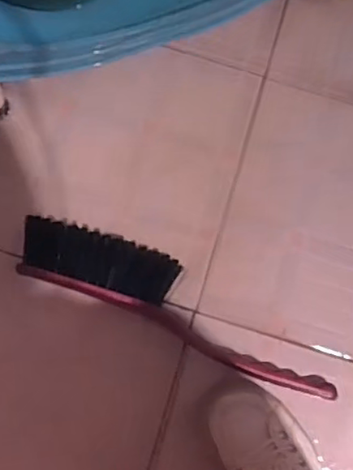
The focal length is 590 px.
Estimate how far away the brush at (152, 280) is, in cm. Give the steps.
Edge pixels: (23, 247), (335, 387)
True size across the line of sight: about 37.6 cm
Size in pixels = sqrt((335 - 23)^2 + (387 - 247)^2) = 342 px
Depth = focal length * true size / size in pixels = 590 * 37.6 / 342 = 64.9 cm
